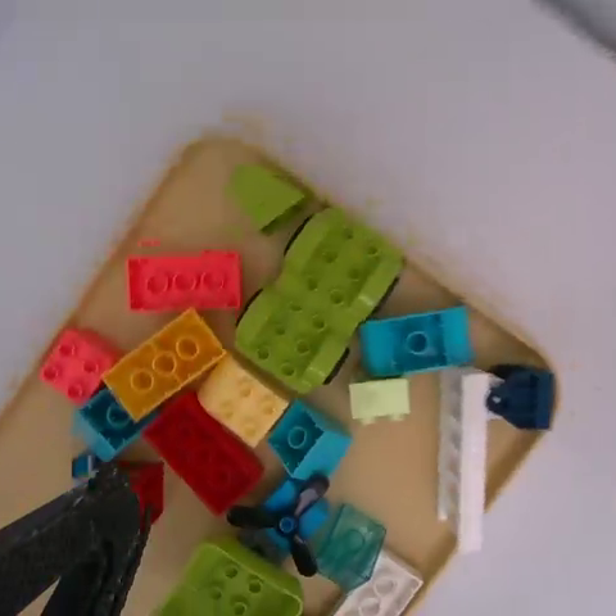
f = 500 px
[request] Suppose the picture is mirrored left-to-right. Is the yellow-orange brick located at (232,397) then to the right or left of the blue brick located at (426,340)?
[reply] right
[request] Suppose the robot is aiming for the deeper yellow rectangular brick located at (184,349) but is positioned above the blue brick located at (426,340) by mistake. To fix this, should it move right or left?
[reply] left
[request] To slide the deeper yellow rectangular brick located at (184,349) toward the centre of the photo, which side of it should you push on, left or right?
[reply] left
